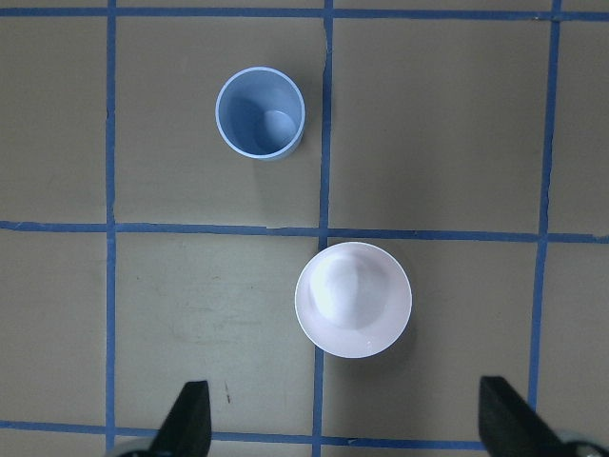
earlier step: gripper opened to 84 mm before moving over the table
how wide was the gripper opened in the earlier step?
84 mm
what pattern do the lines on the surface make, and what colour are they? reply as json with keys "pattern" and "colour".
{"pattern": "grid", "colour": "blue"}
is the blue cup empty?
yes, it looks empty
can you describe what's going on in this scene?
a blue cup and a pale pink dish sit apart on a flat brownish-grey surface marked with blue lines. dark gripper fingers poke in at the bottom left and bottom right corners. nothing is being held right now.
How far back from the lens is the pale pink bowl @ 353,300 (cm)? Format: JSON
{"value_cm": 48.2}
